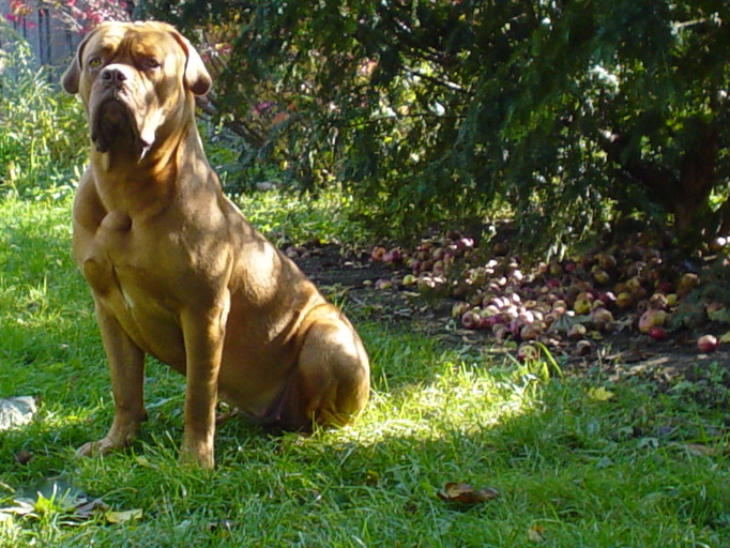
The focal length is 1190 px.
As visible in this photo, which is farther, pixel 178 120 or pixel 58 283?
pixel 58 283

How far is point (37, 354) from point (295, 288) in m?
1.48

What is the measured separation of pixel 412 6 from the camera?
5826 mm

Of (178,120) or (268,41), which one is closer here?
(178,120)

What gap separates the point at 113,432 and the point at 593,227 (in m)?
2.74

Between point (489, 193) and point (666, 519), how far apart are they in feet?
8.24

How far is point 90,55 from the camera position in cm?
332

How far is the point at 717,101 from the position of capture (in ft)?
16.9

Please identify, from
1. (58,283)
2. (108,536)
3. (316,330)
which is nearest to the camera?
(108,536)

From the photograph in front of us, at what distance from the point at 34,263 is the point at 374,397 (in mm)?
2888

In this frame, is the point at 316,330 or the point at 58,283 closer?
the point at 316,330

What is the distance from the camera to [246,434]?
13.2 ft

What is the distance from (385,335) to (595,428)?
141 centimetres

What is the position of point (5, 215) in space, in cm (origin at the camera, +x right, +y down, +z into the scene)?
(-251, -40, 813)

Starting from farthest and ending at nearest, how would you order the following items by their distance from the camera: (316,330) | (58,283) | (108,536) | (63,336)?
(58,283), (63,336), (316,330), (108,536)

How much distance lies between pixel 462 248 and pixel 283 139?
3.84 ft

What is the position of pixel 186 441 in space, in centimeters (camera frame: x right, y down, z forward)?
(-54, 51, 363)

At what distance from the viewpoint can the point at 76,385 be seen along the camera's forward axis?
4.51 metres

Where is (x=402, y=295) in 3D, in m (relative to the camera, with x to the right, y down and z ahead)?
(0.19, 0.11, 6.26)

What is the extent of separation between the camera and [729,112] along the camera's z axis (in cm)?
517

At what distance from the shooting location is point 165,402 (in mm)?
4288

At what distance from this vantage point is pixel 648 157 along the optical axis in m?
5.79

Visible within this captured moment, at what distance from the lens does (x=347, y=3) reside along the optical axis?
19.0 ft
